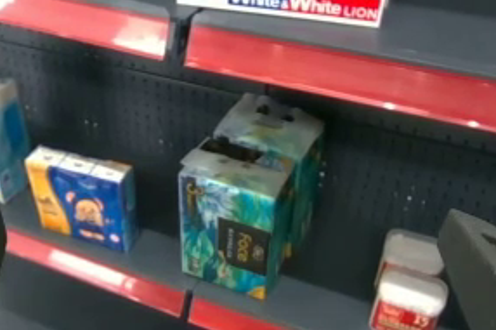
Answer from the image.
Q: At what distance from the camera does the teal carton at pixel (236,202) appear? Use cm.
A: 69.8
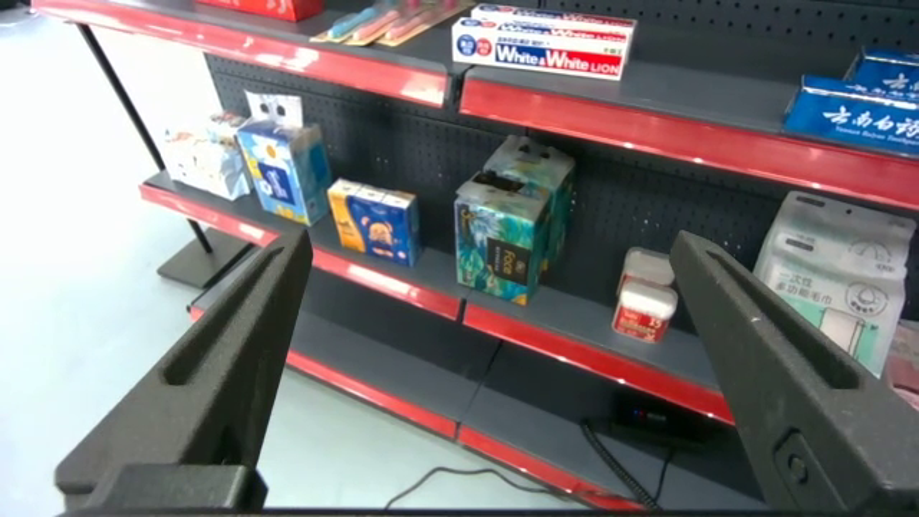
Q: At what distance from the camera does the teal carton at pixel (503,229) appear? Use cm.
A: 70.2
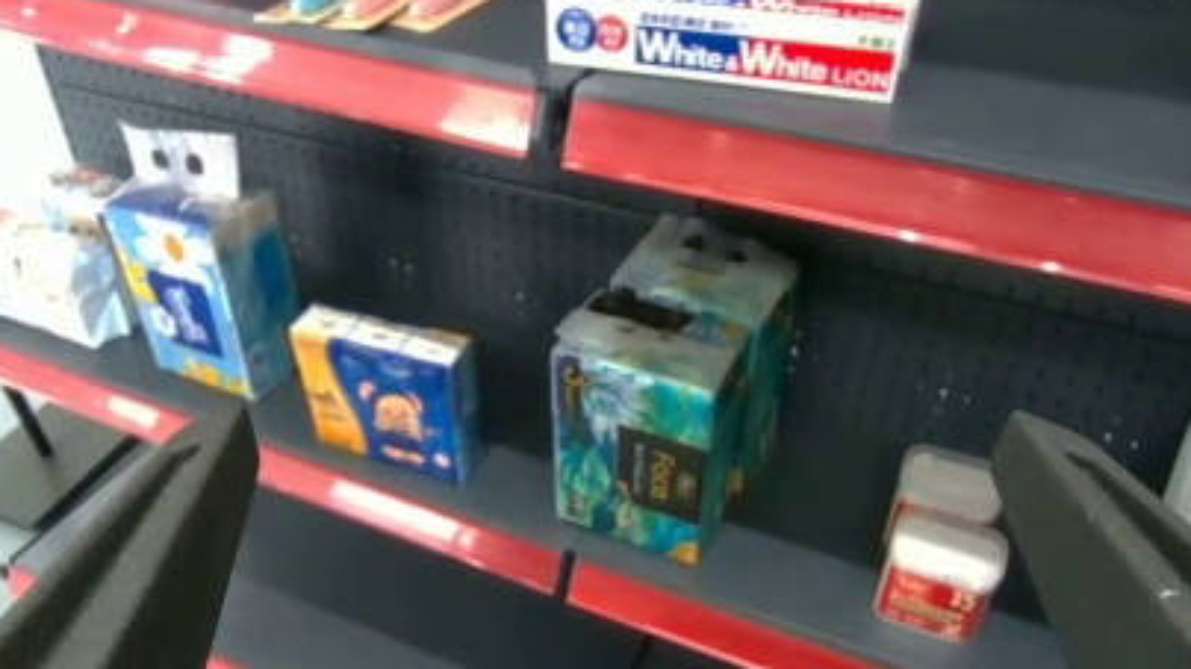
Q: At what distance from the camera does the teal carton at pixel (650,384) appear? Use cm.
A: 68.9
